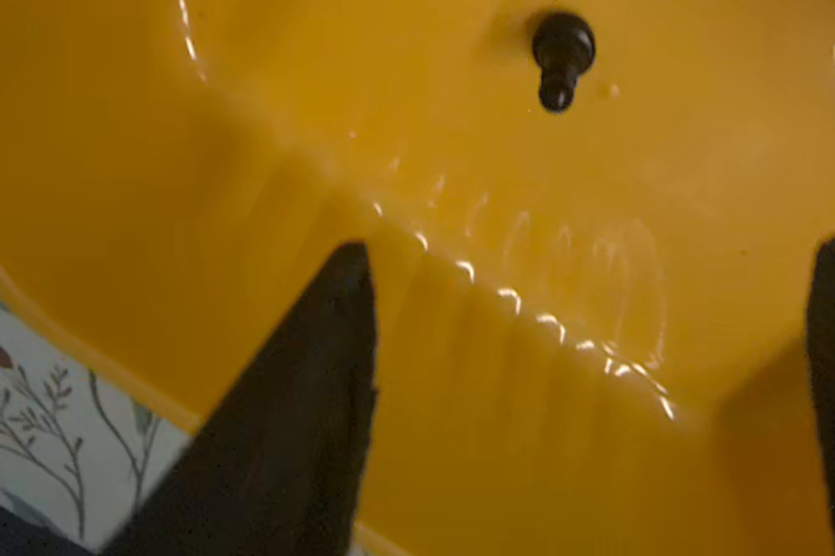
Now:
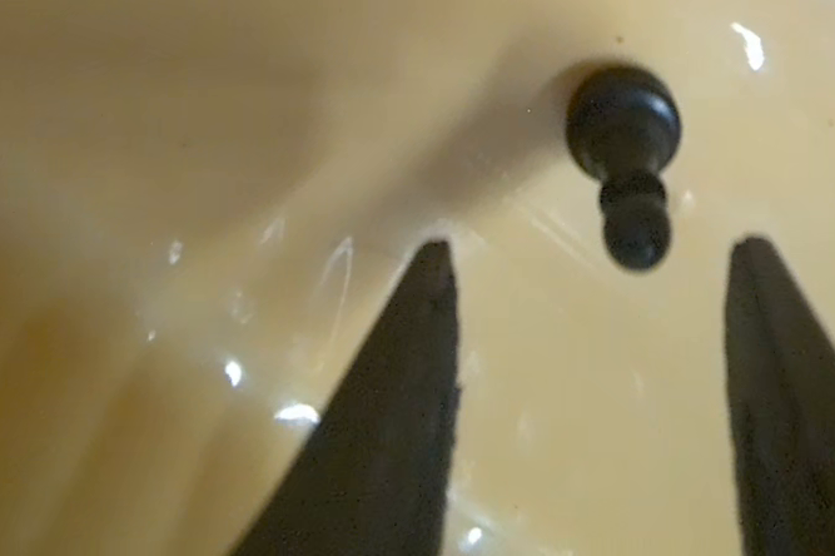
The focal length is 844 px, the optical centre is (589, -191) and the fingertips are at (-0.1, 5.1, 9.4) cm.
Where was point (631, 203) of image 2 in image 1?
[553, 78]
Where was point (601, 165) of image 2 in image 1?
[545, 61]
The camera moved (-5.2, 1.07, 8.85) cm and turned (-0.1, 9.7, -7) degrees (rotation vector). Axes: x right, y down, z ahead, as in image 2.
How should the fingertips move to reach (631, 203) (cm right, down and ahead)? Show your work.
Same point in image 1: (553, 78)
Lens distortion: small
With the camera's turn undone = (553, 78) rotated by (0.1, -9.7, 7) degrees = (374, 68)
Parallax in x = 374 - 631 = -257 px
Pixels from centre = 374 - 589 = -215 px
Depth = (focal length * move right - pixels from centre * move ahead) / parallax = (844 * (-5.2) - (-215) * 8.85) / (-257) = (-4388.8 - (-1902.75)) / (-257) = -2486.05 / (-257) = 9.7 cm
Right of the camera: about 0.5 cm
Down from the camera: about 4.2 cm
Offset = (right, down, depth) - fingertips = (0.5, 4.2, 9.7) - (-0.1, 5.1, 9.4) = (0.6, -0.9, 0.3) cm
Between the fingers? maybe
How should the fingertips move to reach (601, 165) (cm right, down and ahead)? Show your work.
Same point in image 1: (545, 61)
Lens distortion: small
With the camera's turn undone = (545, 61) rotated by (0.1, -9.7, 7) degrees = (368, 50)
Parallax in x = 368 - 601 = -233 px
Pixels from centre = 368 - 589 = -221 px
Depth = (focal length * move right - pixels from centre * move ahead) / parallax = (844 * (-5.2) - (-221) * 8.85) / (-233) = (-4388.8 - (-1955.85)) / (-233) = -2432.95 / (-233) = 10.4 cm
Right of the camera: about 0.1 cm
Down from the camera: about 4.1 cm
Offset = (right, down, depth) - fingertips = (0.1, 4.1, 10.4) - (-0.1, 5.1, 9.4) = (0.2, -1.0, 1.0) cm
Between the fingers? maybe
